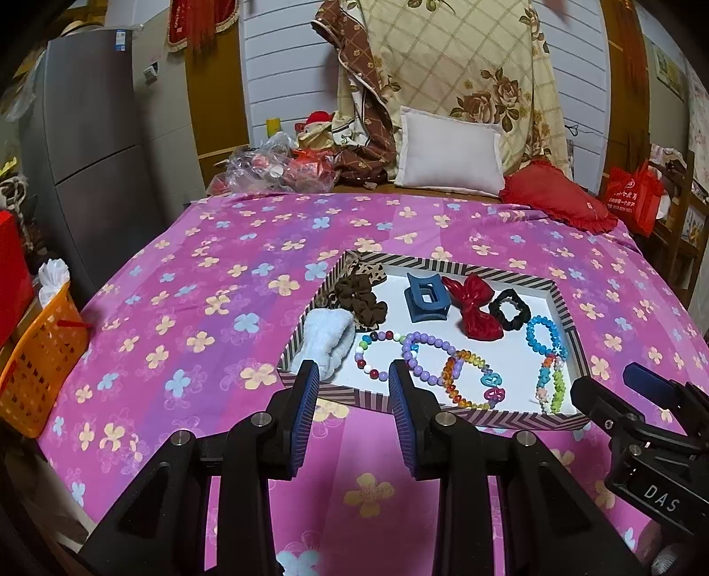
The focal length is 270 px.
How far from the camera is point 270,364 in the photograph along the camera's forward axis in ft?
0.967

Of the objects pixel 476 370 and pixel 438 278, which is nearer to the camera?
pixel 476 370

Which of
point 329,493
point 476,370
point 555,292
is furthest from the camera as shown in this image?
point 555,292

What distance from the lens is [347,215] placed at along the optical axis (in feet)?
1.992

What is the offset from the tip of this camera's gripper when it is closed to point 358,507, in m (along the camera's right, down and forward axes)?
(0.003, 0.135, 0.043)

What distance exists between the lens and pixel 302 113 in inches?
38.89

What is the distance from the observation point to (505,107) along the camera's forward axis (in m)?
0.761

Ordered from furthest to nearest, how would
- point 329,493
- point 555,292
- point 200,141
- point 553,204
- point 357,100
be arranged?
1. point 200,141
2. point 357,100
3. point 553,204
4. point 555,292
5. point 329,493

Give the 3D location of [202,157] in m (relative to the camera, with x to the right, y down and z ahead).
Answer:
(-0.801, -0.736, 1.129)

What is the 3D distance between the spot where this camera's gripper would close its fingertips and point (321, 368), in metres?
0.128

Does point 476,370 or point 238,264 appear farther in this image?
point 238,264

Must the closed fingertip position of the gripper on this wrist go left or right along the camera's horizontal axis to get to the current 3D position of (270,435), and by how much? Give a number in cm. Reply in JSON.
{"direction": "left", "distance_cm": 2.5}

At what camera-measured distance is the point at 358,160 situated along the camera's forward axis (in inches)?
33.81

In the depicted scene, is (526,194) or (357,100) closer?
(526,194)

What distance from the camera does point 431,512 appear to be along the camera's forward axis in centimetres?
16.4

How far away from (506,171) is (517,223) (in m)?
0.497

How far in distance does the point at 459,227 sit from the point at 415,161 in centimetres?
50.0

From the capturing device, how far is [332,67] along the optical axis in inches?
33.09

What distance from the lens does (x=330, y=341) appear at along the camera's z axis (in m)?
0.268

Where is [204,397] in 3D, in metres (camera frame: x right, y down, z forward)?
(-0.168, 0.111, 0.256)

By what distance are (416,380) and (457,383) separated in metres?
0.044

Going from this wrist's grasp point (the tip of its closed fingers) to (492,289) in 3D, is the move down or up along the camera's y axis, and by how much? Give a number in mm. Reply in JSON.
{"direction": "up", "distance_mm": 46}

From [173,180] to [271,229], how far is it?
48.90 inches

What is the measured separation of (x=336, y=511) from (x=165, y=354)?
29.5 cm

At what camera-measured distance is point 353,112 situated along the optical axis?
34.47 inches

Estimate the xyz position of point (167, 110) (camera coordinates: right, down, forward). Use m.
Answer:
(-1.048, -1.042, 0.973)

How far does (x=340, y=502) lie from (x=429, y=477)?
6.61 inches
